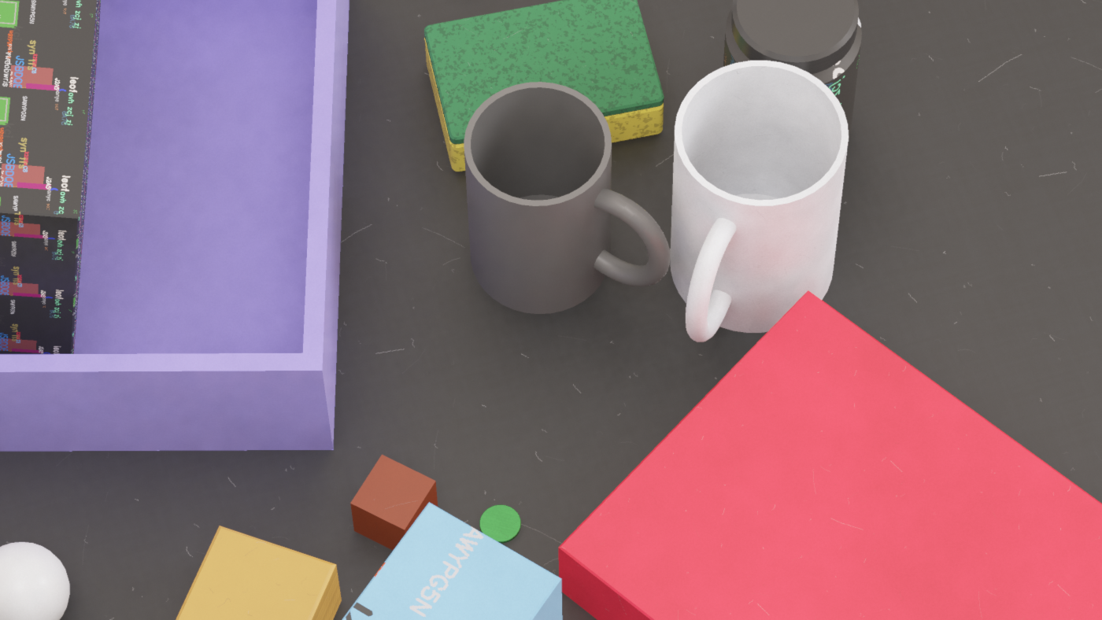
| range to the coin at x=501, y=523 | 5.2 ft. |
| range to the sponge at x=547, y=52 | 5.5 ft. |
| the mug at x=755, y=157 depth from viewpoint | 5.4 ft. |
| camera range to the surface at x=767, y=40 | 5.3 ft. |
